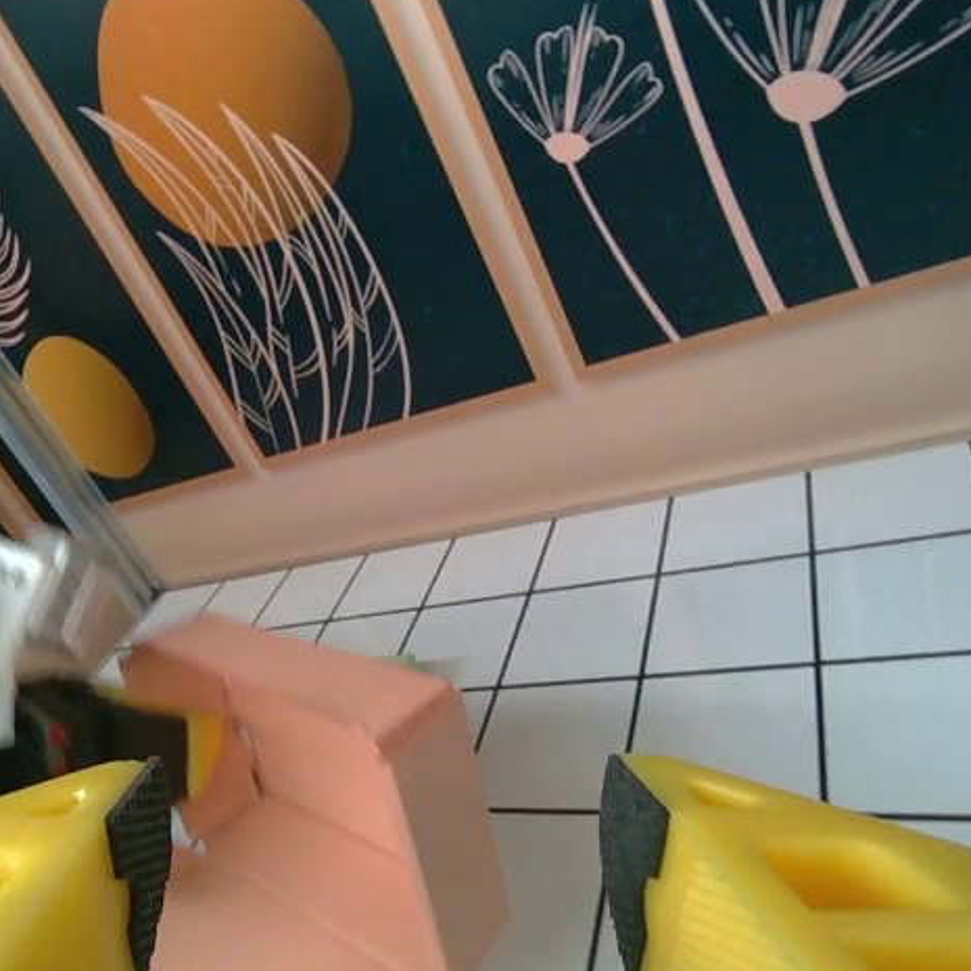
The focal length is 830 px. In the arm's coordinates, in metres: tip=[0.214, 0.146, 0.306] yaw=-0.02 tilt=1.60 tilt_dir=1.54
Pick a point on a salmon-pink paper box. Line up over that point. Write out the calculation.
Salmon-pink paper box: pixel (349, 869)
Spot straight below the gripper: below the image
Error right in the image ≈ -0.106 m
Error up in the image ≈ 0.175 m
Image right, in the arm's axes = (cos(yaw), sin(yaw)) = (cos(-0.02), sin(-0.02)) = (1.000, -0.020)
Image up, in the arm's axes = (-sin(yaw), cos(yaw)) = (0.020, 1.000)
Move = error right × image right + error up × image up = -0.106 × (1.000, -0.020) + 0.175 × (0.020, 1.000) = (-0.102, 0.177) m
Goal = tip + move = (0.214, 0.146) + (-0.102, 0.177) = (0.112, 0.323) m
Length of the move = √((-0.102)² + 0.177²) = 0.204 m
Lined up before moving (within 0.02 m)? 0.204 ≥ 0.02, so no
